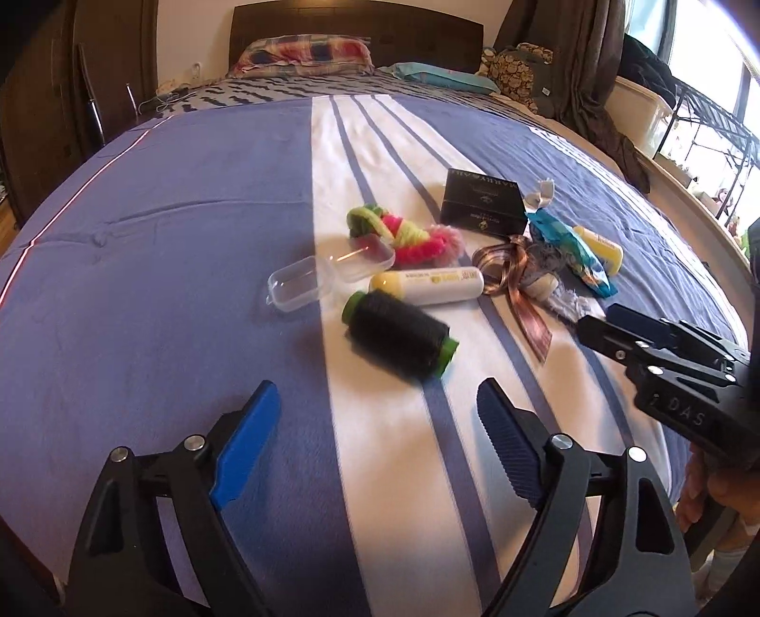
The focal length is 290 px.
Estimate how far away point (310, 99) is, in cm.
55.7
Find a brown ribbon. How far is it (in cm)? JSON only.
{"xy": [513, 280], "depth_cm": 17.4}
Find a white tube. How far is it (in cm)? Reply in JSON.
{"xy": [427, 284], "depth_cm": 15.4}
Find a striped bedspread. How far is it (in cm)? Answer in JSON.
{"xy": [166, 247], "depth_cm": 17.3}
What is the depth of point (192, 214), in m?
0.20
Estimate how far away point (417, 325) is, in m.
0.12
